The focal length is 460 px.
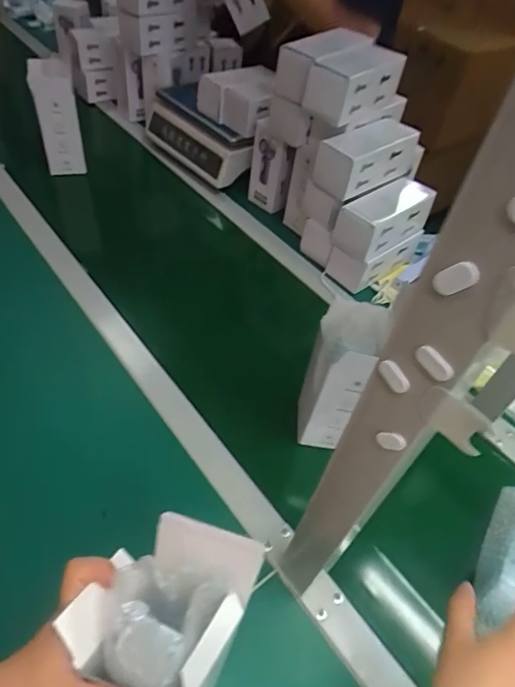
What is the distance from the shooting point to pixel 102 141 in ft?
3.30

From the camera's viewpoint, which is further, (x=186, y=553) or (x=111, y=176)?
(x=111, y=176)

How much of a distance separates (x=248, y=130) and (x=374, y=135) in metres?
0.26

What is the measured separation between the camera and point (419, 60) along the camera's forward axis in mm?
772

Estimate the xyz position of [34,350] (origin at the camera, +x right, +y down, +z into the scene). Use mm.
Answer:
(-322, 9, 664)

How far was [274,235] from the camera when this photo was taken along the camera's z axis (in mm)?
938

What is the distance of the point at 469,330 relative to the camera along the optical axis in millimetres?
183

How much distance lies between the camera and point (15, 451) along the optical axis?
1.869 ft

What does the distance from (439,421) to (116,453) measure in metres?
0.48

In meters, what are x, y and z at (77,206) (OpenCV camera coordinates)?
(-0.415, -0.314, 1.052)

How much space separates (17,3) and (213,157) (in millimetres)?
1047

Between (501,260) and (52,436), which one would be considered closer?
(501,260)

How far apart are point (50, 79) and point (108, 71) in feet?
1.36

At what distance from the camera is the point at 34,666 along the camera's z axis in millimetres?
299

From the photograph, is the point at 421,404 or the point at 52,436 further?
the point at 52,436

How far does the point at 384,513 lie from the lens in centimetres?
96.1

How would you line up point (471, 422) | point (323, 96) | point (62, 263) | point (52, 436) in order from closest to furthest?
point (471, 422) → point (52, 436) → point (323, 96) → point (62, 263)

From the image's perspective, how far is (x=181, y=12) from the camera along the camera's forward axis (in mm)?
1052

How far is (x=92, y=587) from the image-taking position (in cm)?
30.8

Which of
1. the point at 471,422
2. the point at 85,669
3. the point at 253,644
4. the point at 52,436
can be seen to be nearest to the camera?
the point at 471,422

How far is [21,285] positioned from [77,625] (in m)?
0.58

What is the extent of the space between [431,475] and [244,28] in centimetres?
106.3

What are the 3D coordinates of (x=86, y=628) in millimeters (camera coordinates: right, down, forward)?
(-112, 186, 300)
